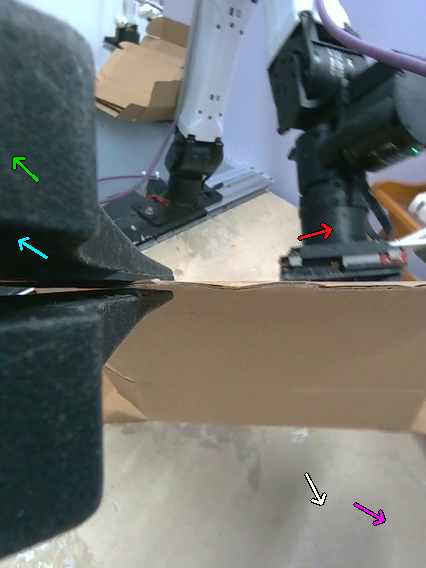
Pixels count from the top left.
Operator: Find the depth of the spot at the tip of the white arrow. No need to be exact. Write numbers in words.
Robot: thirty-four centimetres
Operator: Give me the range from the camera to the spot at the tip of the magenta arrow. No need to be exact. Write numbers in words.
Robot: thirty-five centimetres
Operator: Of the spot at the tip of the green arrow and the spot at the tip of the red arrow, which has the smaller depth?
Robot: the spot at the tip of the green arrow
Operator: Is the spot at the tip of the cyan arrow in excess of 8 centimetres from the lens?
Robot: no
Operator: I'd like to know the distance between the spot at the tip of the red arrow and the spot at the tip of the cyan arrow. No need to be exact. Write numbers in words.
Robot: twenty-eight centimetres
